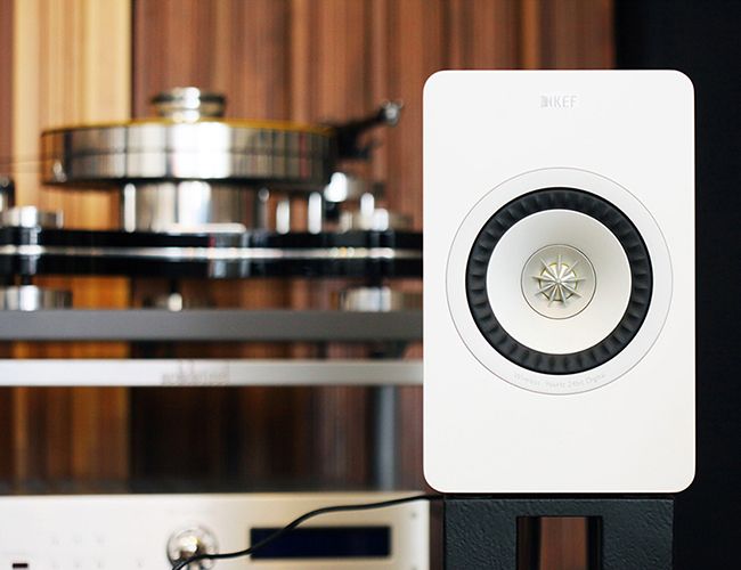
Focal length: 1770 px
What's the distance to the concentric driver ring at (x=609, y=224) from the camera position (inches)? 46.7 in
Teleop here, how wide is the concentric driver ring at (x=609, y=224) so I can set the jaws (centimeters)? 12.3 cm
